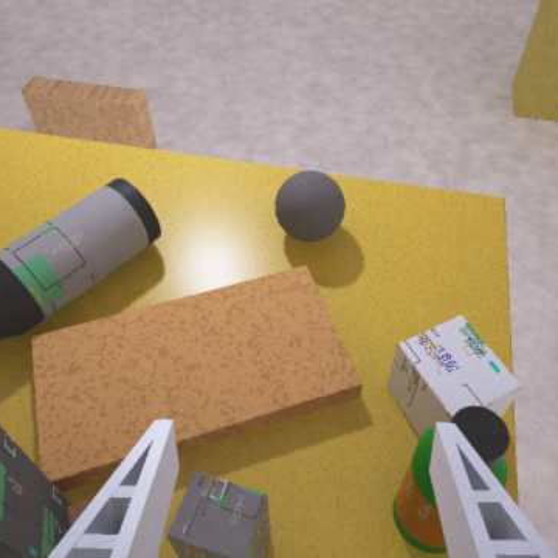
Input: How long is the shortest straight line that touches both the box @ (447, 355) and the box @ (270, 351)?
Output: 0.9 in
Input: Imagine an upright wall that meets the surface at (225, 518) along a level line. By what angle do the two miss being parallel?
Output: 90°
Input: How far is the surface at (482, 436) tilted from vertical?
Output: 90°
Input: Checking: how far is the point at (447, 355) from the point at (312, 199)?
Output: 7.4 in
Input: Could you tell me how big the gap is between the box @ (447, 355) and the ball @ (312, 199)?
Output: 5.8 in
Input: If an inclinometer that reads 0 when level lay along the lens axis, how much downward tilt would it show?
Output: 51°
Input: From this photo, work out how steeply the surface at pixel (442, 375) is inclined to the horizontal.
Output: 0°
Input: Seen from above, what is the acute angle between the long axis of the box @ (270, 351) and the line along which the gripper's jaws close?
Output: 20°
